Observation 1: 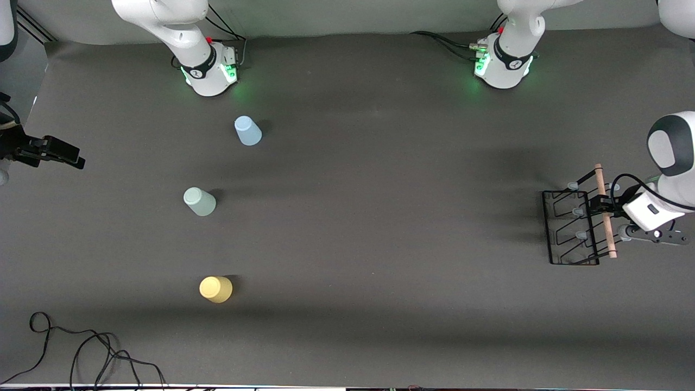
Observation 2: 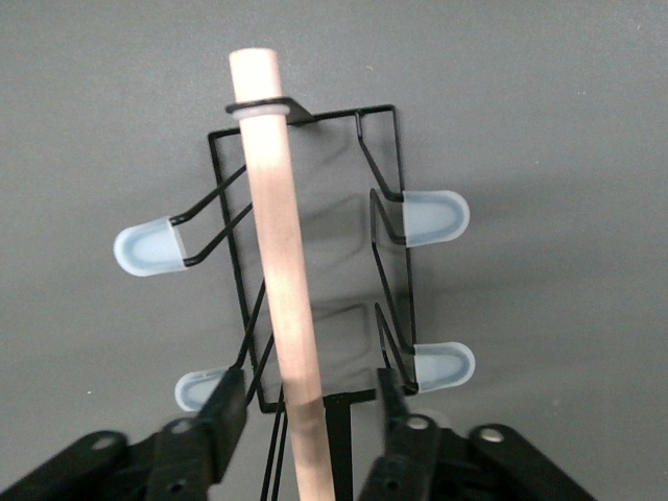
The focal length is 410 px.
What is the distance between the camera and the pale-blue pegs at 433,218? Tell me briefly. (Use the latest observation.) The pale-blue pegs at 433,218 sits about 149 millimeters away.
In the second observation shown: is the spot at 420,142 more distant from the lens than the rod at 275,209 yes
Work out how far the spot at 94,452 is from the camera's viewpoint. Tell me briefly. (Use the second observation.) 102 millimeters.
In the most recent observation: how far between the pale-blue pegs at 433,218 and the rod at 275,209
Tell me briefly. It's about 60 millimeters.
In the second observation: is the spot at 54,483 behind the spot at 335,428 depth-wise no
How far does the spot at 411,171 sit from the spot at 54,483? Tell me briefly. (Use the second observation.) My estimate is 260 millimeters.
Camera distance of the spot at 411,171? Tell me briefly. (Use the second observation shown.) Around 294 millimeters.
